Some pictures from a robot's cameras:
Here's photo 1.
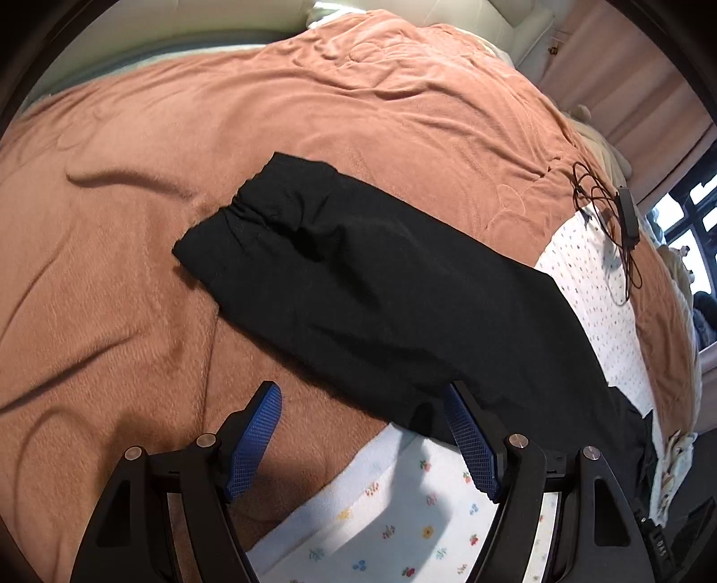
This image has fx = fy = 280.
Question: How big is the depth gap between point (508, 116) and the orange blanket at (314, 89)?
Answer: about 3.1 inches

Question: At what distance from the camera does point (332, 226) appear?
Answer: about 5.1 inches

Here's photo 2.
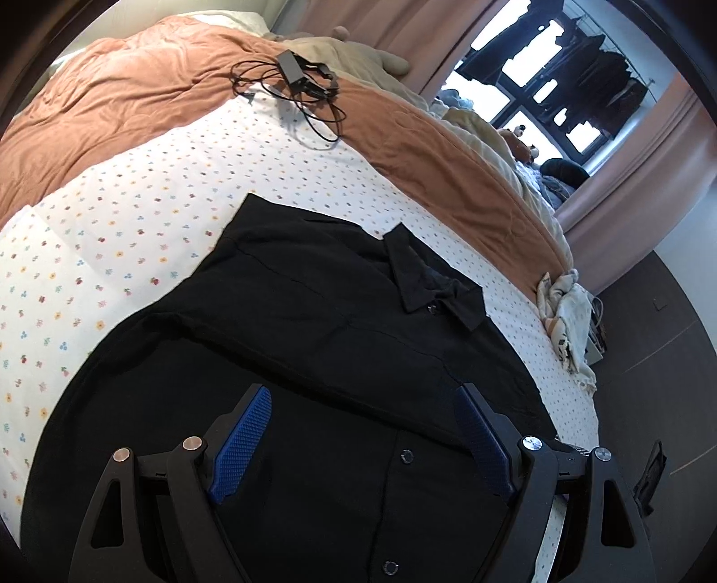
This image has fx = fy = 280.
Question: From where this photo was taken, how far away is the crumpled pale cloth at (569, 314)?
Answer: about 25.2 inches

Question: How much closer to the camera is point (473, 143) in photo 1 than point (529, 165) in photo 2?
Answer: 53.1 inches

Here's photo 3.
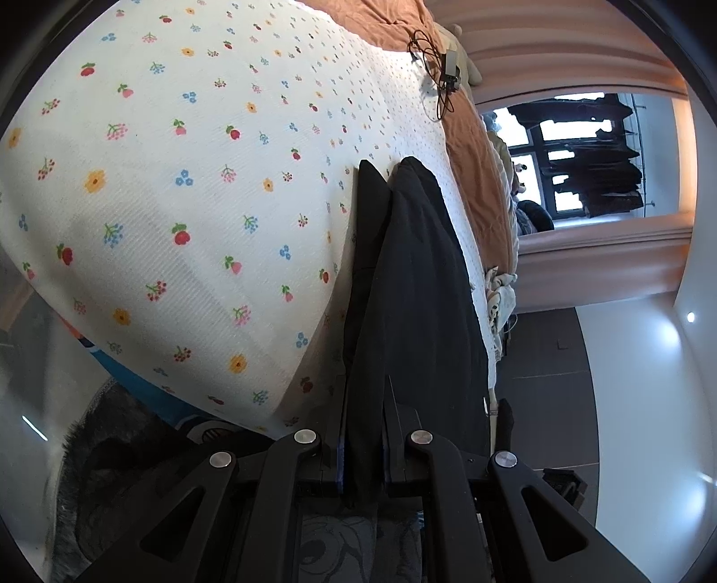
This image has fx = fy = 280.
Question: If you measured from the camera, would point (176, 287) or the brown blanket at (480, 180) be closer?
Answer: point (176, 287)

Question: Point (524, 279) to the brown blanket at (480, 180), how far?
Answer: about 52.6 inches

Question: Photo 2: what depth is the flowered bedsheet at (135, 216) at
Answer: about 8.1 inches

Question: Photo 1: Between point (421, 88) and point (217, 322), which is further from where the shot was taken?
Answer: point (421, 88)

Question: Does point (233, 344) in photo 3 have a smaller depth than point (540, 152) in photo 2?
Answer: yes

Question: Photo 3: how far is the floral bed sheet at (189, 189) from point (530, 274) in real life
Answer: about 86.9 inches

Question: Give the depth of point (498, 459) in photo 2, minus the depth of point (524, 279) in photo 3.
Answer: -70.5 inches

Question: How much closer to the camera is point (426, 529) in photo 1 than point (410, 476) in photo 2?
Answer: 4.3 inches

